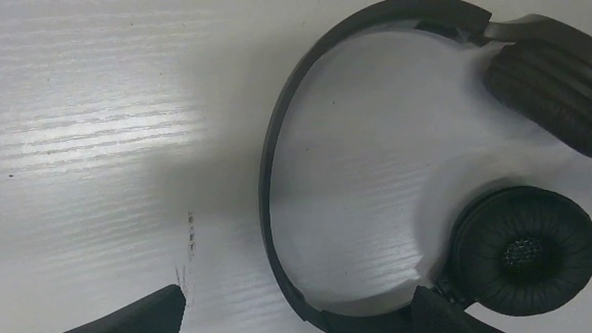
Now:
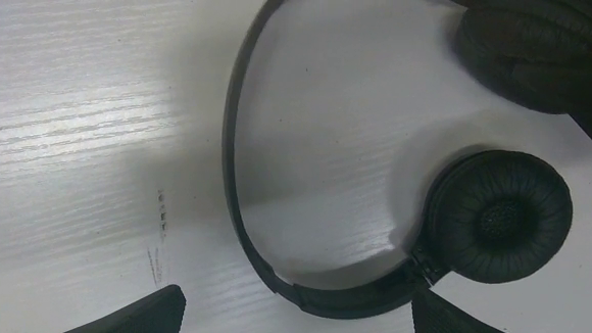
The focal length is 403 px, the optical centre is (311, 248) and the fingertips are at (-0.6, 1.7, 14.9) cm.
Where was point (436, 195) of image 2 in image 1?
[461, 228]
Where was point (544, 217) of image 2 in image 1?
[569, 253]
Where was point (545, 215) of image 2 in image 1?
[570, 252]
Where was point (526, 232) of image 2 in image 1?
[550, 268]
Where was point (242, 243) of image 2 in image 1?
[271, 264]
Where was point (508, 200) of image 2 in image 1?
[532, 237]
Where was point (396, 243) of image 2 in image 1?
[423, 273]
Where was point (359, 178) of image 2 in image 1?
[386, 207]
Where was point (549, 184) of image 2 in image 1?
[573, 223]
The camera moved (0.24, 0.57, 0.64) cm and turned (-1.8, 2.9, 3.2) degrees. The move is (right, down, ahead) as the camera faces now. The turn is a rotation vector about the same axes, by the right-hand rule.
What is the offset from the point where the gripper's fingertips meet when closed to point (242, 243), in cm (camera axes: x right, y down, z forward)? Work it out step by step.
In image 1: (271, 264)
Lens distortion: small
With the camera's turn undone = (271, 264) rotated by (1.8, -2.9, -3.2) degrees = (251, 254)
Disparity in y = 254 - 243 = 11 px
Pixels from centre = 254 - 248 = 6 px
Depth = (focal length · move down - pixels from centre · move ahead) / disparity = (403 · 0.57 - 6 · 0.64) / 11 = (229.71 - 3.84) / 11 = 225.87 / 11 = 20.5 cm
Right of the camera = (x - centre x) · depth / focal length = (242 - 311) · 20.5 / 403 = -3.5 cm
Down from the camera = (y - centre y) · depth / focal length = (243 - 248) · 20.5 / 403 = -0.3 cm
Offset = (right, down, depth) - fingertips = (-3.5, -0.3, 20.5) - (-0.6, 1.7, 14.9) = (-2.9, -2.0, 5.6) cm
Is that point where the fingertips would close? no
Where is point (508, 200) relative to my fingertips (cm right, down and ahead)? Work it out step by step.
In image 1: (532, 237)
Lens distortion: small
With the camera's turn undone = (532, 237) rotated by (1.8, -2.9, -3.2) degrees = (505, 213)
Disparity in y = 213 - 200 = 13 px
Pixels from centre = 213 - 248 = -35 px
Depth = (focal length · move down - pixels from centre · move ahead) / disparity = (403 · 0.57 - (-35) · 0.64) / 13 = (229.71 - (-22.4)) / 13 = 252.11 / 13 = 19.4 cm
Right of the camera = (x - centre x) · depth / focal length = (508 - 311) · 19.4 / 403 = 9.5 cm
Down from the camera = (y - centre y) · depth / focal length = (200 - 248) · 19.4 / 403 = -2.3 cm
Offset = (right, down, depth) - fingertips = (9.5, -2.3, 19.4) - (-0.6, 1.7, 14.9) = (10.1, -4.0, 4.5) cm
Is that point where the fingertips would close? no
